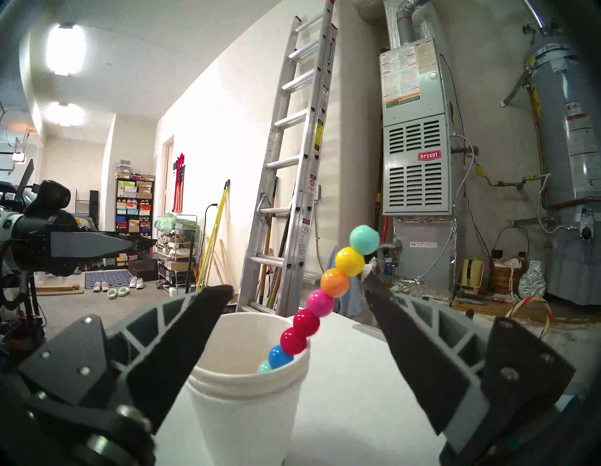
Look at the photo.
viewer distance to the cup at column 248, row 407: 11.5 centimeters
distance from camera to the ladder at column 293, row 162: 134.2 centimeters
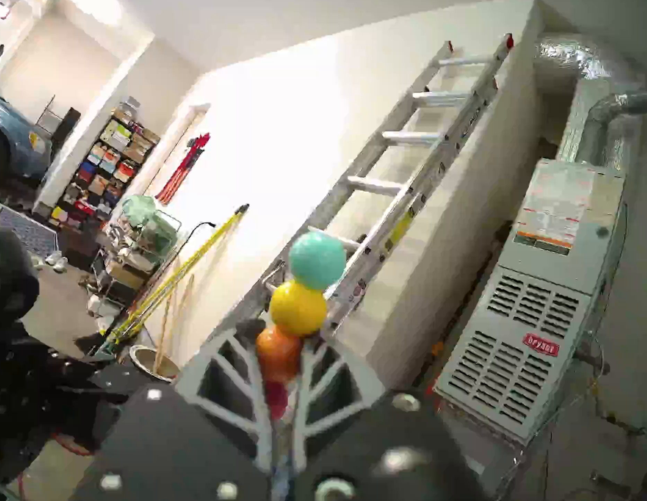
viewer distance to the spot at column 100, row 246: 373.1 centimeters
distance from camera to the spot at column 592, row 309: 106.0 centimeters
